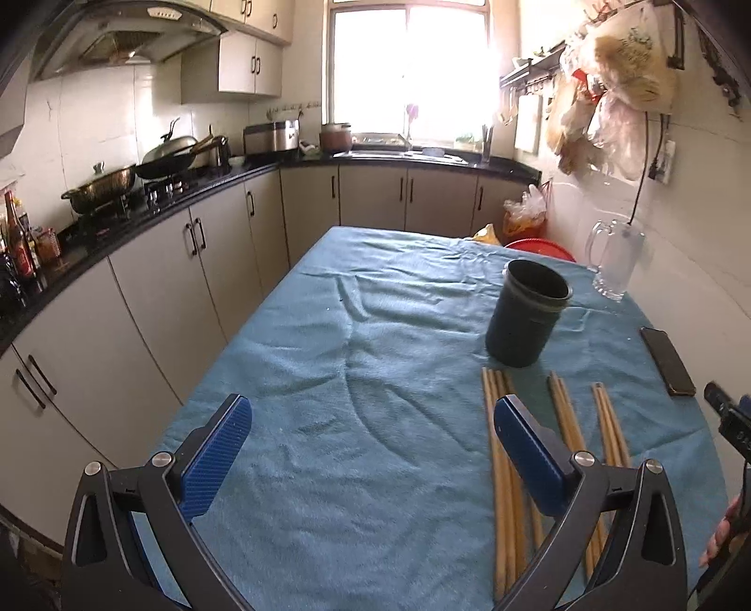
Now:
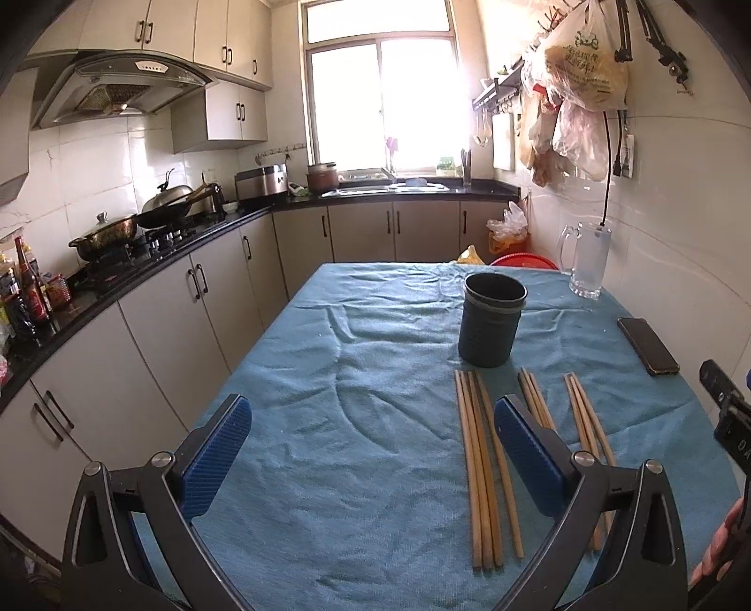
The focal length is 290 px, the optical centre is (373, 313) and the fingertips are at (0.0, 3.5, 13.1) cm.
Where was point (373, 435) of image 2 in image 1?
[390, 442]
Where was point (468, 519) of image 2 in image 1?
[493, 548]
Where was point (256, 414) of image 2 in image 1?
[254, 411]
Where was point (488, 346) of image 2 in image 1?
[524, 346]
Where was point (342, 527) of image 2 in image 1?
[352, 555]
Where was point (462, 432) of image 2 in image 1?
[490, 444]
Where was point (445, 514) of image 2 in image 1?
[469, 543]
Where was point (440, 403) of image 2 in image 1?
[466, 406]
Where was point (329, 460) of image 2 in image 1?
[337, 471]
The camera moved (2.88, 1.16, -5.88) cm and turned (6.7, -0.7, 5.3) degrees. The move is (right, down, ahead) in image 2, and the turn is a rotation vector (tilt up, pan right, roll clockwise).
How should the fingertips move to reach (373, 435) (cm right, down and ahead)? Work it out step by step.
Same point in image 1: (390, 442)
Lens distortion: small
Without the rotation = (390, 442) rotated by (-6.7, 0.7, -5.3) degrees = (409, 483)
Disparity in y = 483 − 435 = 48 px
Pixels from centre = 483 − 313 = 170 px
Depth = (focal length × move down − pixels from centre × move ahead) / disparity = (290 × 1.16 − 170 × (-5.88)) / 48 = (336.4 − (-999.6)) / 48 = 1336 / 48 = 27.8 cm
Right of the camera ≈ 0.0 cm
Down from the camera ≈ 12.6 cm
Offset = (right, down, depth) − fingertips = (0.0, 12.6, 27.8) − (0.0, 3.5, 13.1) = (0.0, 9.1, 14.7) cm
Would closing now pinch that exact spot? no
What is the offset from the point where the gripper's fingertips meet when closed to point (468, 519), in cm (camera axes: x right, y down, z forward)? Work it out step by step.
Same point in image 1: (493, 548)
Lens distortion: too large to triangulate
Depth ≈ 18.4 cm
Right of the camera ≈ 7.8 cm
Down from the camera ≈ 17.0 cm
Offset = (right, down, depth) − fingertips = (7.8, 17.0, 18.4) − (0.0, 3.5, 13.1) = (7.8, 13.5, 5.3) cm
Would closing now pinch that exact spot? no
